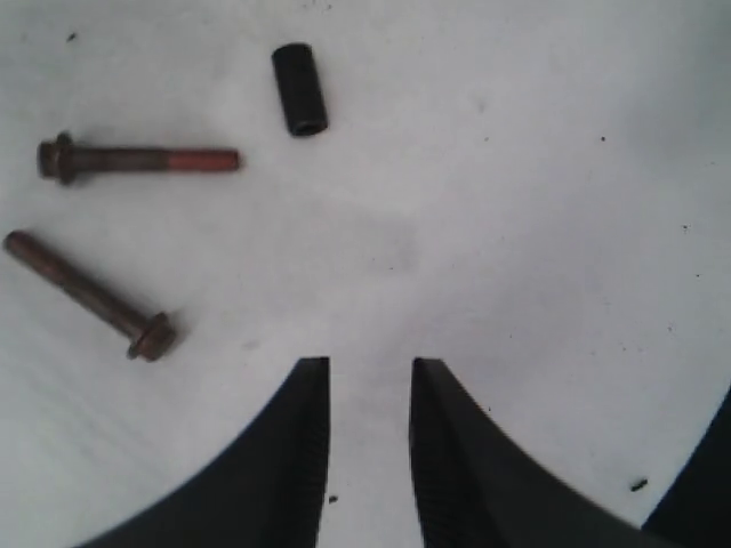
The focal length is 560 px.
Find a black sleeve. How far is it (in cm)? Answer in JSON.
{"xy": [300, 89], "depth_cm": 24.9}
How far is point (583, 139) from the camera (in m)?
0.28
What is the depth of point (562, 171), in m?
0.28
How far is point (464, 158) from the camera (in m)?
0.27
